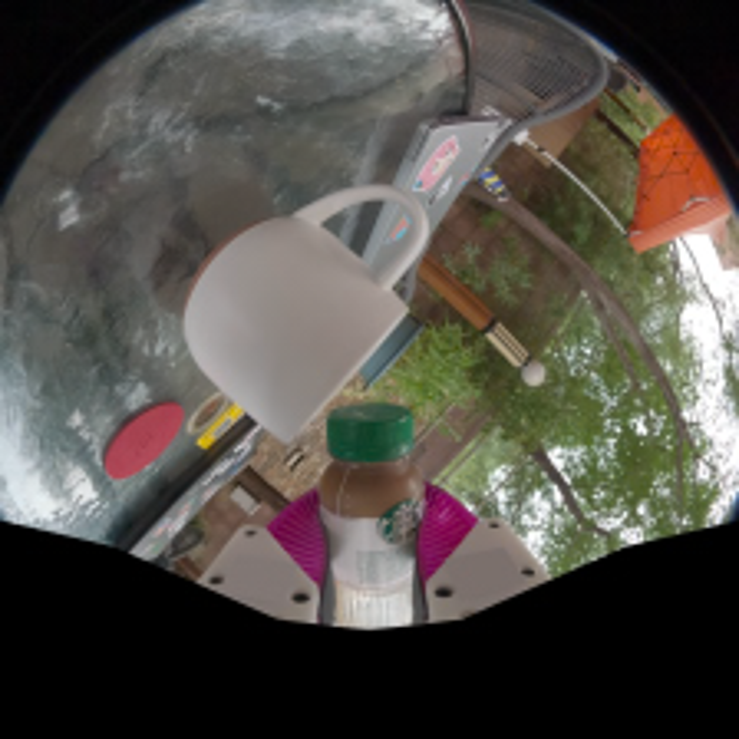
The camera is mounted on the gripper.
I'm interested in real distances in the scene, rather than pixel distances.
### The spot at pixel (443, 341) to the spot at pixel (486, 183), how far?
They're about 265 cm apart.

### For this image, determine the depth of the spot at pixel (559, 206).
I'd say 262 cm.

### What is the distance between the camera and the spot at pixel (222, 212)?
Its depth is about 13 cm.

